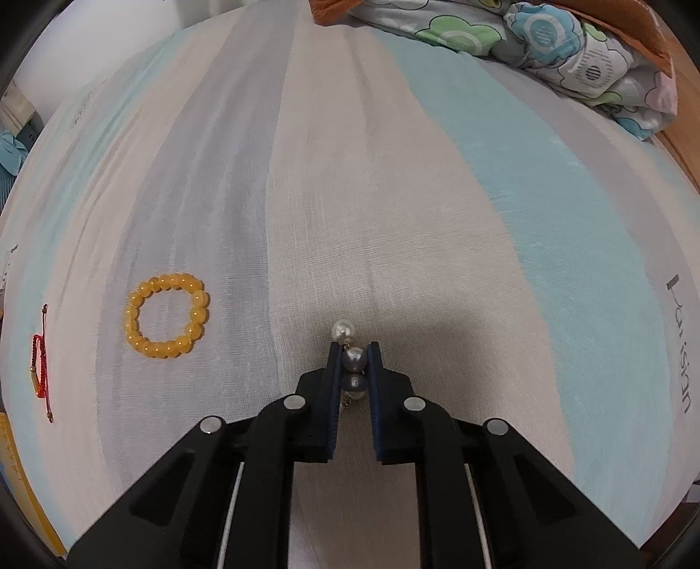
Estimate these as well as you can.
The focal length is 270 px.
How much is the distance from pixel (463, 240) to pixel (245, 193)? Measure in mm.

They're about 144 mm apart.

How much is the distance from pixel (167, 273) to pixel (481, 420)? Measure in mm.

They're about 198 mm apart.

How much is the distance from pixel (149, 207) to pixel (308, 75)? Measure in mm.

They're about 225 mm apart.

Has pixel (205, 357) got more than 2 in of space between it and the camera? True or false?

True.

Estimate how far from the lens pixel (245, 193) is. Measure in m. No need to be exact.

Estimated at 0.16 m.

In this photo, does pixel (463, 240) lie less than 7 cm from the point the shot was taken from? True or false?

False.

